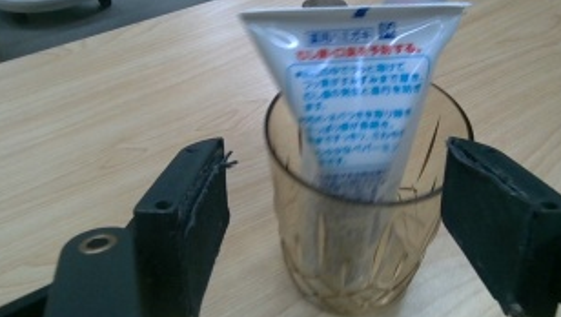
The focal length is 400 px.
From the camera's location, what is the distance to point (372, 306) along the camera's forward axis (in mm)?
197

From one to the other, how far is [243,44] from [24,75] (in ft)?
0.64

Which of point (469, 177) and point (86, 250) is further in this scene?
point (469, 177)

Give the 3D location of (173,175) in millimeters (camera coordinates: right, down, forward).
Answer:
(-22, 4, 83)

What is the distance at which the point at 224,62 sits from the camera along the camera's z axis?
1.166 ft

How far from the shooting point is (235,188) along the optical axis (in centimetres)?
25.8

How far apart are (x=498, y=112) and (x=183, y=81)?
256mm

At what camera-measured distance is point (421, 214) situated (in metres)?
0.14

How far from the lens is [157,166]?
27.3cm

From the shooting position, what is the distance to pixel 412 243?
0.16m

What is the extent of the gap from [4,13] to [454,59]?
1891 mm

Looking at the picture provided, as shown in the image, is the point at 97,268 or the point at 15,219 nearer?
the point at 97,268

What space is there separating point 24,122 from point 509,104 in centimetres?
37.8

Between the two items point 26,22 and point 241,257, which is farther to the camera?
point 26,22

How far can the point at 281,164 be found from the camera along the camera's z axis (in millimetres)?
148

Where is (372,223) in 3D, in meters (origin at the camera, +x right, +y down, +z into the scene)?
(0.033, 0.023, 0.141)

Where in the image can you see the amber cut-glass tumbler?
[363, 234]

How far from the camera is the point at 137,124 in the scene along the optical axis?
30.4 cm

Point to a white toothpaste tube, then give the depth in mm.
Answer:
(357, 97), 132 mm
